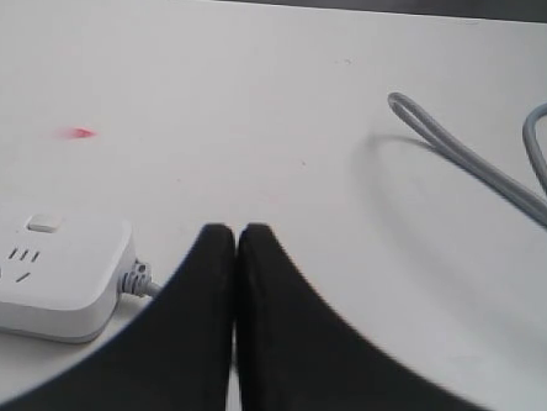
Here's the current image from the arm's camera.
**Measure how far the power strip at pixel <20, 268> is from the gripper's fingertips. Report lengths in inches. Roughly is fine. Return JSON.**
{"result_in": 9}

